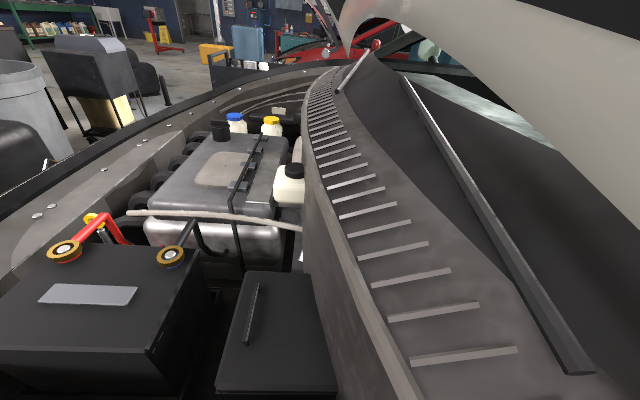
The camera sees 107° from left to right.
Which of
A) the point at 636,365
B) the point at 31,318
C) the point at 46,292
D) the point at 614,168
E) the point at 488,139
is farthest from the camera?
the point at 46,292

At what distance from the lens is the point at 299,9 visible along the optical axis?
8136 mm

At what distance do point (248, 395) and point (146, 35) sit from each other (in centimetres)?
1168.4

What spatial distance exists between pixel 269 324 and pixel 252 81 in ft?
4.05

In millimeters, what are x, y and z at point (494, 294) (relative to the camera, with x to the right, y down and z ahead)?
(133, 72, 182)

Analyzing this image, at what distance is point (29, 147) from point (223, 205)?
1.07m

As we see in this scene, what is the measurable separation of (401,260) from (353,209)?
0.09m

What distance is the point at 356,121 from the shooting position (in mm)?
467

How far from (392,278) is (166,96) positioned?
4152 millimetres

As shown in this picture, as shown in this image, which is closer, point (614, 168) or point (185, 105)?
point (614, 168)

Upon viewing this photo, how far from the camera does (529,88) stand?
13.4cm

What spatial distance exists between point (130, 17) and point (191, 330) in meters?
12.31

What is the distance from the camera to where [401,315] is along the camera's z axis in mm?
182

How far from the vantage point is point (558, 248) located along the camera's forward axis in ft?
0.58

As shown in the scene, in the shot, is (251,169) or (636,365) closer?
(636,365)

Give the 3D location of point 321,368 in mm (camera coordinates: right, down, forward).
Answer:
(2, 224, 317)

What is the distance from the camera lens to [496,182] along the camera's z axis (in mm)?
233

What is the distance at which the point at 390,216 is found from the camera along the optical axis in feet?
0.86

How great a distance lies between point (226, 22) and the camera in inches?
337.58

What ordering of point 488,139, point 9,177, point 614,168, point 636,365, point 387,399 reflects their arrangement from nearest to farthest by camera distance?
point 614,168 < point 636,365 < point 387,399 < point 488,139 < point 9,177

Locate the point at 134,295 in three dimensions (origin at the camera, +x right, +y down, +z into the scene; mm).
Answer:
(-281, 145, 361)

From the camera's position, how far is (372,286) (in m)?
0.21

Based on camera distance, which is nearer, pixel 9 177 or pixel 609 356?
pixel 609 356
